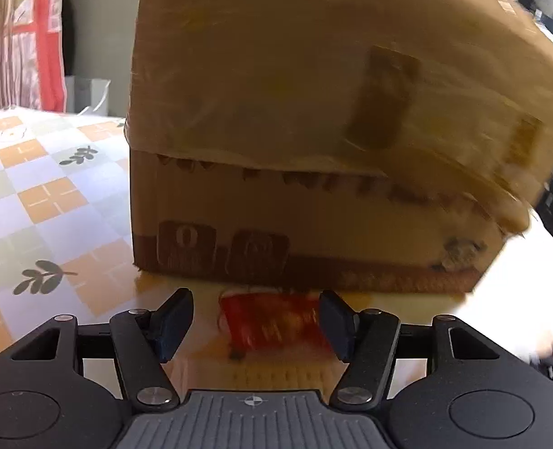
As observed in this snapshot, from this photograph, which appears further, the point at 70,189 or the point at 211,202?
the point at 70,189

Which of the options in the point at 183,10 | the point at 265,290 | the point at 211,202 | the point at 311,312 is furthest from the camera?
the point at 265,290

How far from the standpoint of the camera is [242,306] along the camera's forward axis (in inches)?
8.29

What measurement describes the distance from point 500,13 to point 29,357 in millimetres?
238

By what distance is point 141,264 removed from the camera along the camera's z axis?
212 millimetres

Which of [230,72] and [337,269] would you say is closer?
[230,72]

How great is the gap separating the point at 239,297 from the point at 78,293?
0.109 m

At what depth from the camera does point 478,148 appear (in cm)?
17.3

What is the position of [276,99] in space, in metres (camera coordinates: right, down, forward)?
(0.000, -0.057, 0.148)

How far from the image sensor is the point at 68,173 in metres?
0.287

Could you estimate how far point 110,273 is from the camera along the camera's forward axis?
0.213 meters

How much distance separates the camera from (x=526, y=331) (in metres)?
0.256

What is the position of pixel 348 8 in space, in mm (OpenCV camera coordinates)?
(33, -93, 123)

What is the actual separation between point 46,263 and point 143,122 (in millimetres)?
136

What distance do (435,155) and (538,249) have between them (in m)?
0.384

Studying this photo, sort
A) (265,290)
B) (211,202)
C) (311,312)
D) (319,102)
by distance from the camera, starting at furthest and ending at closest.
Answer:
(265,290) → (311,312) → (211,202) → (319,102)

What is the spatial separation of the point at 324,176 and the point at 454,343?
11.5cm

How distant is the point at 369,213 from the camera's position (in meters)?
0.199

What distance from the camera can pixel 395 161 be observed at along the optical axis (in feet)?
0.572

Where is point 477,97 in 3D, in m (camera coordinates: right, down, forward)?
(0.112, -0.068, 0.153)

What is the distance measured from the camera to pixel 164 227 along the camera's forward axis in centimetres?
19.3

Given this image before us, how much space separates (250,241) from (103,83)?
3.119ft

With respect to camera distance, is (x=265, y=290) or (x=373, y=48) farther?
(x=265, y=290)
